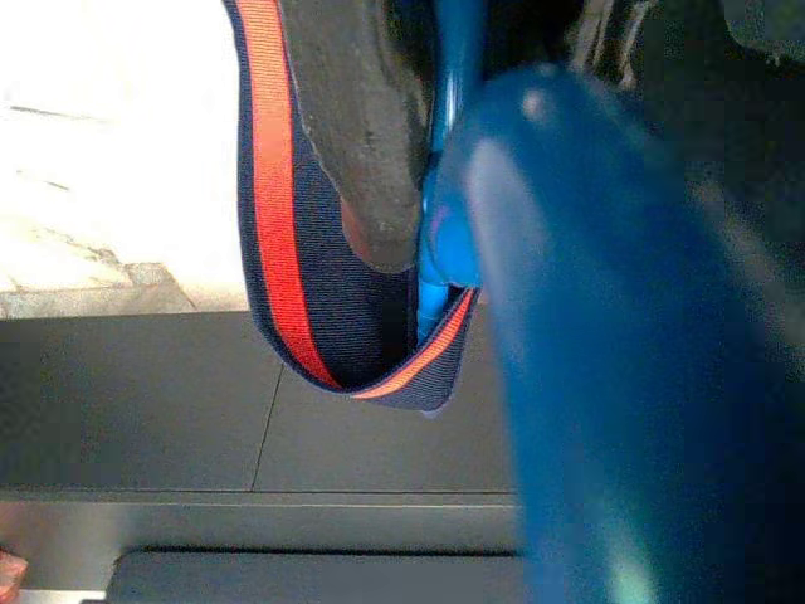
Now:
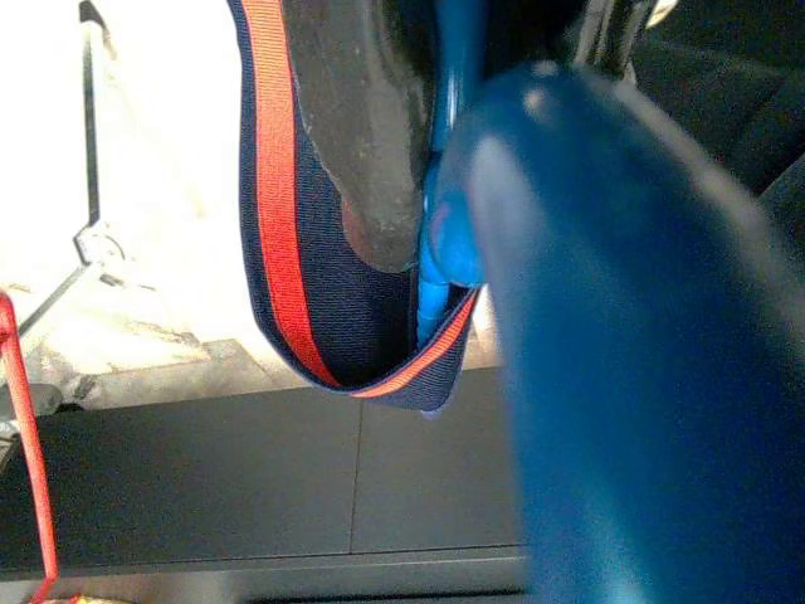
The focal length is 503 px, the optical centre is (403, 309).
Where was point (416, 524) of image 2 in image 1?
[334, 464]
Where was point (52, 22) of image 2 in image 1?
out of view
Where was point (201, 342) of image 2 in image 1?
[123, 264]
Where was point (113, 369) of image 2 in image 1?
[18, 287]
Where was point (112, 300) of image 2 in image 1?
[17, 198]
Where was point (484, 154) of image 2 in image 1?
moved
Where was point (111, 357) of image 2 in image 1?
[14, 271]
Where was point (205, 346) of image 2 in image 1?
[127, 269]
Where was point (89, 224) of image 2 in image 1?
out of view
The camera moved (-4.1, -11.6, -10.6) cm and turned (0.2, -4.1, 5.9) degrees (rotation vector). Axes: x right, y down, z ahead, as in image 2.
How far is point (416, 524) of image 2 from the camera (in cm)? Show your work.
Same point in image 1: (334, 464)
Lens distortion: small
Corrected for the turn = (334, 464) rotated by (-0.2, 4.1, -5.9) degrees = (387, 469)
Shift in y = 469 - 524 = -55 px
Pixels from centre = 469 - 309 = 160 px
Depth = (focal length · move down - pixels from centre · move ahead) / shift = (503 · (-11.6) - 160 · (-10.6)) / (-55) = (-5834.8 - (-1696)) / (-55) = -4138.8 / (-55) = 75.3 cm
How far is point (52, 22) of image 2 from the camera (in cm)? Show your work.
Same point in image 1: out of view, so can't triangulate
Depth by eye ≈ 72.7 cm
